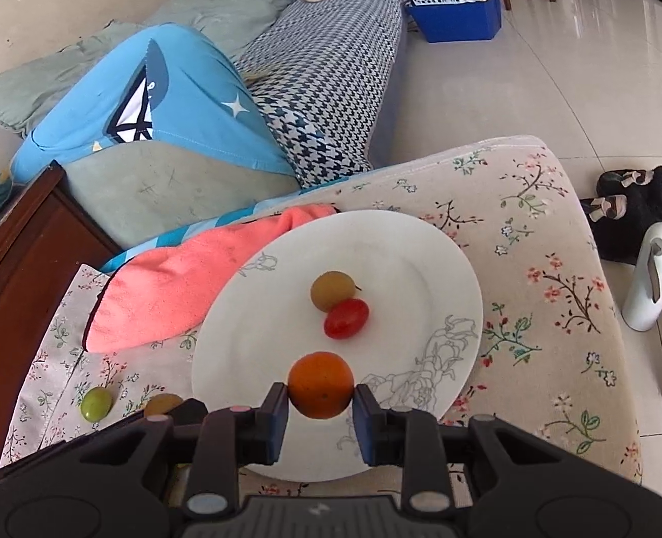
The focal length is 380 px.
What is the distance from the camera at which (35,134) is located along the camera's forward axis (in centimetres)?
40.8

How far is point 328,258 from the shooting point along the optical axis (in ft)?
0.980

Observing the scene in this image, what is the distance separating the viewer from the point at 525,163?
0.289 m

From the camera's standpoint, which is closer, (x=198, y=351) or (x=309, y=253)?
(x=198, y=351)

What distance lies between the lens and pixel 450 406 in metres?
0.192

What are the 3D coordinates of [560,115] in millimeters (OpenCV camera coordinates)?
(618, -428, 827)

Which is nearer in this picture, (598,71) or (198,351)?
(198,351)

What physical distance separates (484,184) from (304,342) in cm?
19.4

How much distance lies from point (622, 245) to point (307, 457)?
60.4 cm

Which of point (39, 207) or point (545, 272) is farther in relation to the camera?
point (39, 207)

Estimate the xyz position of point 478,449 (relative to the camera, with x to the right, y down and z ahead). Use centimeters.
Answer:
(3.4, 4.0, 7.4)

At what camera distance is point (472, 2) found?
3.925ft

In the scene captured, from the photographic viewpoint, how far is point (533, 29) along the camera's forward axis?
1.273m

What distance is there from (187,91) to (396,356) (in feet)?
1.043

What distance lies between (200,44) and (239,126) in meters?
0.100

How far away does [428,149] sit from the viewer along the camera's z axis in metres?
0.934

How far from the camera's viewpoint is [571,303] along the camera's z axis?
7.84 inches

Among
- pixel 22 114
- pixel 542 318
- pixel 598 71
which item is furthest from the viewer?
pixel 598 71

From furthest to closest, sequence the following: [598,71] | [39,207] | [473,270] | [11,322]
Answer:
1. [598,71]
2. [39,207]
3. [11,322]
4. [473,270]

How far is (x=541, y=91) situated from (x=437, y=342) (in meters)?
1.104

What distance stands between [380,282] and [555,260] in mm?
125

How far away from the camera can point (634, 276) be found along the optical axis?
41.3cm

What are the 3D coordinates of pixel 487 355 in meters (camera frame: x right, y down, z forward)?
(0.092, 0.049, 0.203)
